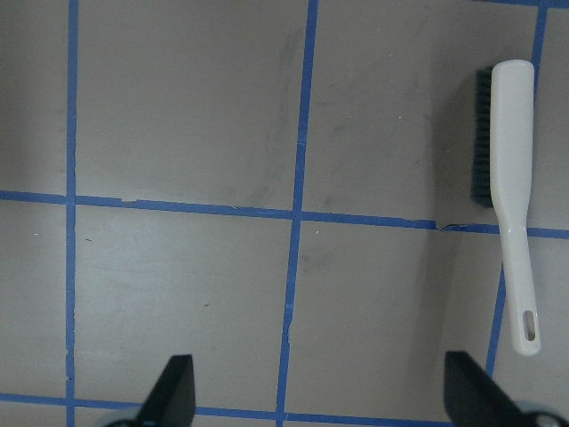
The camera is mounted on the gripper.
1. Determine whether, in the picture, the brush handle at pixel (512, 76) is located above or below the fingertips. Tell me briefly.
In the picture, the brush handle at pixel (512, 76) is above the fingertips.
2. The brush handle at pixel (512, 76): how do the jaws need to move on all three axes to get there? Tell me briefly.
Shift 0.197 m to the right, 0.165 m up and 0.235 m forward.
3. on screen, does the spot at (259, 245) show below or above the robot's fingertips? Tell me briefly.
In the photo, the spot at (259, 245) is above the robot's fingertips.
